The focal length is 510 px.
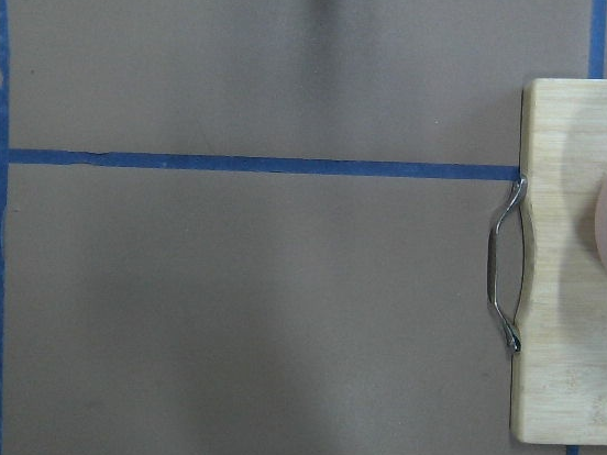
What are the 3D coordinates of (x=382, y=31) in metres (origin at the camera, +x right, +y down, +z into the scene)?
(0.053, -0.132, 0.345)

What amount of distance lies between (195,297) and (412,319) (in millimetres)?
151

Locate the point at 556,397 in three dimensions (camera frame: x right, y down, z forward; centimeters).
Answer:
(16.7, 11.2, 33.2)

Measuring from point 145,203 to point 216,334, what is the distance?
0.10m

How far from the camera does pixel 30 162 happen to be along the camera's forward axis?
13.85 inches

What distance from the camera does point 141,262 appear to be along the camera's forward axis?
35.2 centimetres

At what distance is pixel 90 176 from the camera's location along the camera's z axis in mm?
351

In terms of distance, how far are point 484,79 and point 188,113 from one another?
20.1 cm

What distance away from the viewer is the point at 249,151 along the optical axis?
349mm

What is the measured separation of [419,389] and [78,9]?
1.148 feet

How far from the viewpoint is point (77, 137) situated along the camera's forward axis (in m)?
0.35

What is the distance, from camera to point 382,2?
34.5 cm

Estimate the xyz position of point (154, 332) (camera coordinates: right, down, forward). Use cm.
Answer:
(-10.4, 7.3, 35.2)

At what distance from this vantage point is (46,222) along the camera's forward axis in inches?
13.88

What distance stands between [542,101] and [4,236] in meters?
0.37

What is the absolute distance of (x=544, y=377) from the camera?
1.091ft

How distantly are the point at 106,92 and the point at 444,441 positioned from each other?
1.098ft

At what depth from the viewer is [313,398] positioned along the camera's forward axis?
35.1cm
